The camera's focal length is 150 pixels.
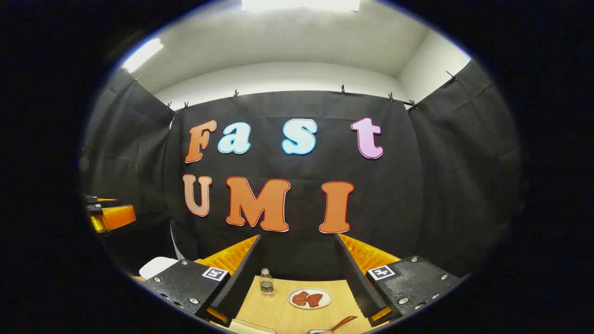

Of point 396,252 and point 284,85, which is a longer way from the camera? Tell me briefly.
Point 284,85, by depth.

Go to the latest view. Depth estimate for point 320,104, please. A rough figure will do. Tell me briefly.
Around 81 cm.

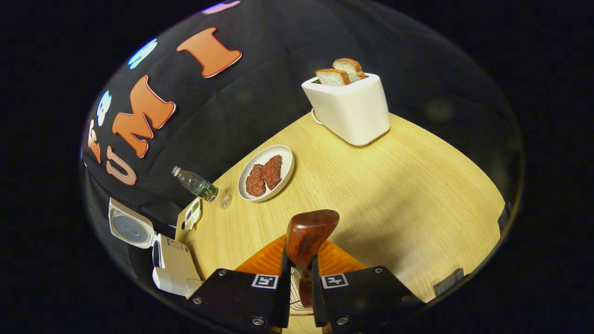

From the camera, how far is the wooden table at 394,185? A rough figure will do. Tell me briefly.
Roughly 22 cm.

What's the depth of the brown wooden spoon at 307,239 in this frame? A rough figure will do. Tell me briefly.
8 cm, roughly.

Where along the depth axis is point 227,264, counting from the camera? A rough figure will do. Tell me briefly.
About 28 cm.

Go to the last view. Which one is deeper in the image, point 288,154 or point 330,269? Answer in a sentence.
Point 288,154 is farther.

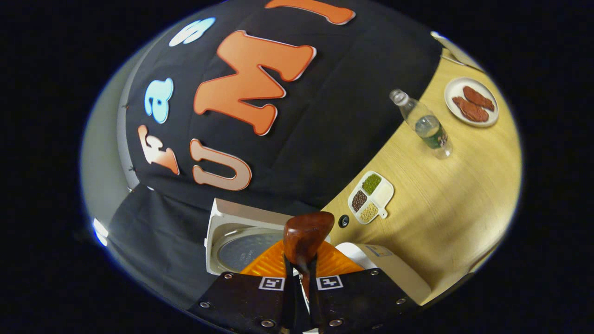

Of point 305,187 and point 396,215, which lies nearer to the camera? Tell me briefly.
Looks like point 396,215.

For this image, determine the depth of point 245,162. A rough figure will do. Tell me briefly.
Looks like 53 cm.

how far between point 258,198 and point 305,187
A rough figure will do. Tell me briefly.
Straight line: 22 cm.

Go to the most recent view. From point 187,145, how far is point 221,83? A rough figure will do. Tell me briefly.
Around 31 cm, point to point.

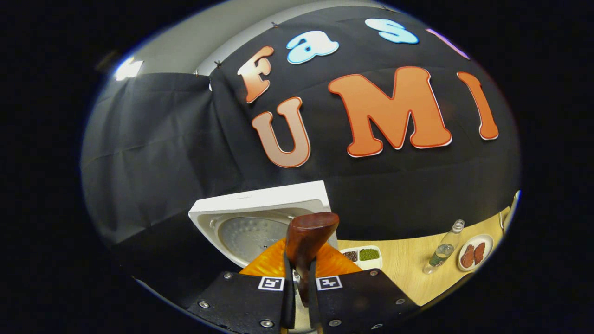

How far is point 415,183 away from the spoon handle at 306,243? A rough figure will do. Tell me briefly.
approx 48 cm

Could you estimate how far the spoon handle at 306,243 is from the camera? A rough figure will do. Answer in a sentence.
It's 8 cm away.

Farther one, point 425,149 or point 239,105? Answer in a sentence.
Point 239,105, it's more distant.

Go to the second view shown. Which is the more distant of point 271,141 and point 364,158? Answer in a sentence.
That's point 271,141.

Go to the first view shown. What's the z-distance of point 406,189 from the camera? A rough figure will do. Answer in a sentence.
I'd estimate 66 cm.

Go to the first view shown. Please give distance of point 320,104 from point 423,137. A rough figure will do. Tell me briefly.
Close to 74 cm.

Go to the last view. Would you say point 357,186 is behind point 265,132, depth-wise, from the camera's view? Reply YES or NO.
NO.

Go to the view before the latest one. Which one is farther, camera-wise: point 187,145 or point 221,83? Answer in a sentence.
My answer is point 187,145.

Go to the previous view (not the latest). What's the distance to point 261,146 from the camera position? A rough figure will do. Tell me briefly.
50 cm or so.

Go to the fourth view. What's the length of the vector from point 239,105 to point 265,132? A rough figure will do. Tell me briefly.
Close to 26 cm.

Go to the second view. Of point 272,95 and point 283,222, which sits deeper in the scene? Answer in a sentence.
Point 272,95 is the farther one.

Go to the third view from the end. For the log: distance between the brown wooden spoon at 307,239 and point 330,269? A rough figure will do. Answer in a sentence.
It comes to 3 cm.

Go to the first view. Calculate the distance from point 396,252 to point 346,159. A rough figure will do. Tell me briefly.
68 cm or so.

